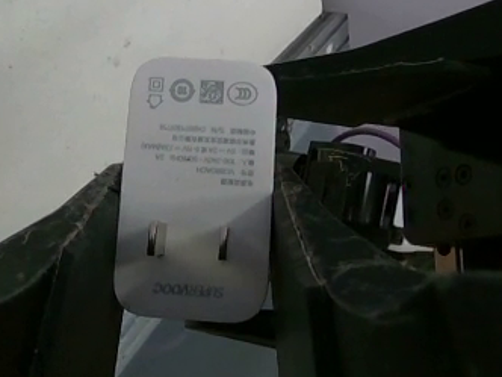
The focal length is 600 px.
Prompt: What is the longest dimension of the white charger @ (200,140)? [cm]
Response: 5.5 cm

